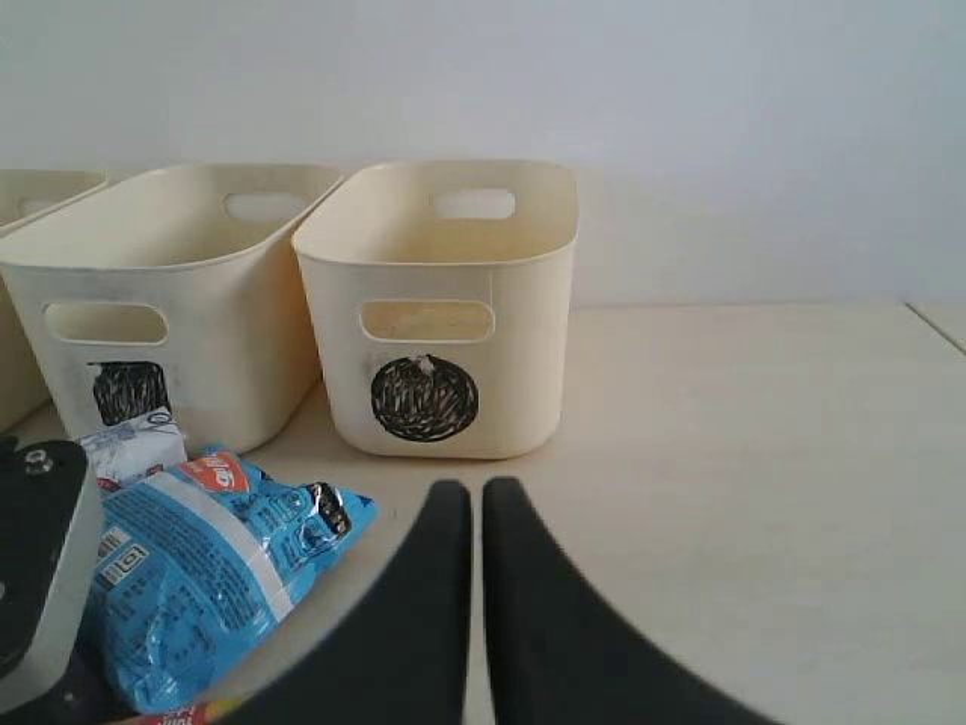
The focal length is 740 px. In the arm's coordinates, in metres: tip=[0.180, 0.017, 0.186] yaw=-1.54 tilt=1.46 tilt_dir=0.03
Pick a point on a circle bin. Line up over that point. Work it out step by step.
Circle bin: at (438, 301)
Spot straight below the gripper: below the picture
Gap right in the picture ≈ -0.022 m
Gap up in the picture ≈ 0.295 m
Picture right, in the arm's axes = (cos(yaw), sin(yaw)) = (cos(-1.54), sin(-1.54)) = (0.031, -1.000)
Picture up, in the arm's axes = (-sin(yaw), cos(yaw)) = (1.000, 0.031)
Move = gap right × picture right + gap up × picture up = -0.022 × (0.031, -1.000) + 0.295 × (1.000, 0.031) = (0.294, 0.031) m
Goal = tip + move = (0.180, 0.017) + (0.294, 0.031) = (0.474, 0.048) m
Distance to move = √(0.294² + 0.031²) = 0.296 m
Lined up already (within 0.02 m)? 0.296 ≥ 0.02, so no
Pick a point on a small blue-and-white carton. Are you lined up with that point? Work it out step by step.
Small blue-and-white carton: at (138, 450)
Spot straight below the gripper: below the picture
Gap right in the picture ≈ -0.188 m
Gap up in the picture ≈ 0.250 m
Picture right, in the arm's axes = (cos(yaw), sin(yaw)) = (cos(-1.54), sin(-1.54)) = (0.031, -1.000)
Picture up, in the arm's axes = (-sin(yaw), cos(yaw)) = (1.000, 0.031)
Move = gap right × picture right + gap up × picture up = -0.188 × (0.031, -1.000) + 0.250 × (1.000, 0.031) = (0.244, 0.196) m
Goal = tip + move = (0.180, 0.017) + (0.244, 0.196) = (0.424, 0.213) m
Distance to move = √(0.244² + 0.196²) = 0.313 m
Lined up (within 0.02 m)? 0.313 ≥ 0.02, so no
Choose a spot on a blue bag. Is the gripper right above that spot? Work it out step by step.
Blue bag: at (196, 574)
Spot straight below the gripper: below the picture
Gap right in the picture ≈ -0.126 m
Gap up in the picture ≈ 0.156 m
Picture right, in the arm's axes = (cos(yaw), sin(yaw)) = (cos(-1.54), sin(-1.54)) = (0.031, -1.000)
Picture up, in the arm's axes = (-sin(yaw), cos(yaw)) = (1.000, 0.031)
Move = gap right × picture right + gap up × picture up = -0.126 × (0.031, -1.000) + 0.156 × (1.000, 0.031) = (0.152, 0.131) m
Goal = tip + move = (0.180, 0.017) + (0.152, 0.131) = (0.332, 0.148) m
Distance to move = √(0.152² + 0.131²) = 0.201 m
Lined up (within 0.02 m)? 0.201 ≥ 0.02, so no
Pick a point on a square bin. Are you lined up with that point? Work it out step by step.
Square bin: at (150, 301)
Spot straight below the gripper: below the picture
Gap right in the picture ≈ -0.188 m
Gap up in the picture ≈ 0.302 m
Picture right, in the arm's axes = (cos(yaw), sin(yaw)) = (cos(-1.54), sin(-1.54)) = (0.031, -1.000)
Picture up, in the arm's axes = (-sin(yaw), cos(yaw)) = (1.000, 0.031)
Move = gap right × picture right + gap up × picture up = -0.188 × (0.031, -1.000) + 0.302 × (1.000, 0.031) = (0.296, 0.197) m
Goal = tip + move = (0.180, 0.017) + (0.296, 0.197) = (0.476, 0.214) m
Distance to move = √(0.296² + 0.197²) = 0.356 m
Lined up (within 0.02 m)? 0.356 ≥ 0.02, so no
